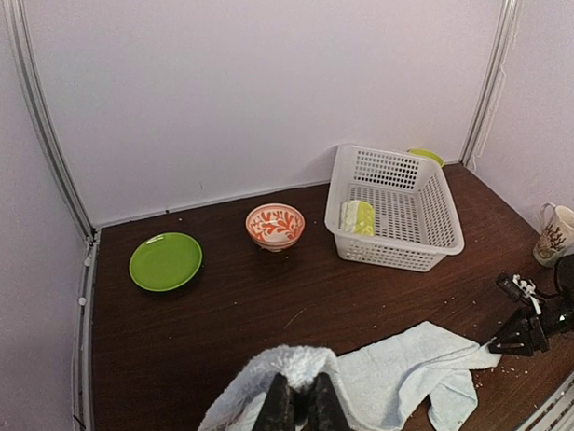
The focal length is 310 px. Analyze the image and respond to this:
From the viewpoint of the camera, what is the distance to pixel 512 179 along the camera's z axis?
82.4 centimetres

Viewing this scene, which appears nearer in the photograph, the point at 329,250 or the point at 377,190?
the point at 329,250

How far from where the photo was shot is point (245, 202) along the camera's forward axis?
751 mm

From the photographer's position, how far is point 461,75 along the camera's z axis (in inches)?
30.39

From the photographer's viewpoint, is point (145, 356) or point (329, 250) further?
point (329, 250)

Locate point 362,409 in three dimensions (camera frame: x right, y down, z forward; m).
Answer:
(0.106, 0.277, 0.383)

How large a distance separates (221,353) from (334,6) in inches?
27.81

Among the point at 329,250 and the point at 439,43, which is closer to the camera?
the point at 329,250

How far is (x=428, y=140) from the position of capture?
890 mm

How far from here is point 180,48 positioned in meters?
0.533

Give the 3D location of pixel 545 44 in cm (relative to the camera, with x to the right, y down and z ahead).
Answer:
(71.5, -48.9, 57.8)

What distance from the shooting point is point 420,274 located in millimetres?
587

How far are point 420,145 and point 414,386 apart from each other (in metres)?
0.717

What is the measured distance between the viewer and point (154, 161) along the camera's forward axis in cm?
65.6

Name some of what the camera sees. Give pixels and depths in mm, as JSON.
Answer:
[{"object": "mug", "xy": [554, 236], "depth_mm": 548}]

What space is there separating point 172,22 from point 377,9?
1.468ft

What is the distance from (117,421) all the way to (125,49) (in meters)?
0.638

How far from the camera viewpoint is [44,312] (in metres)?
0.398
